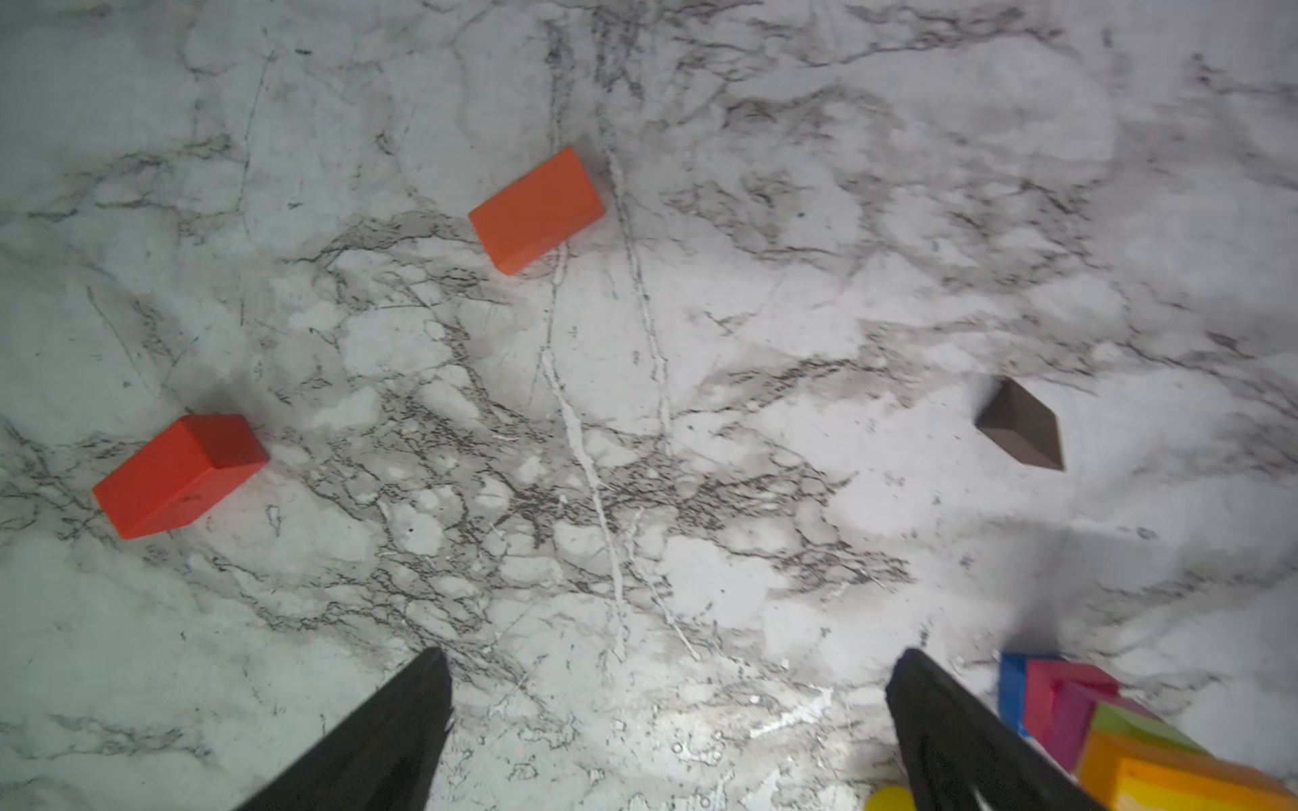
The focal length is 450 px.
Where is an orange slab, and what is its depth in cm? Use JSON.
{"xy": [547, 207], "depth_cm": 21.8}
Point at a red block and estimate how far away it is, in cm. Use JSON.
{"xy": [205, 454], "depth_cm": 21.9}
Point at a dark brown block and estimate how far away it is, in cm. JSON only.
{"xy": [1016, 418], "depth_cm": 20.2}
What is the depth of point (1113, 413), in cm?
22.0
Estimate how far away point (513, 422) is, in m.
0.238
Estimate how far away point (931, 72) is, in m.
0.219
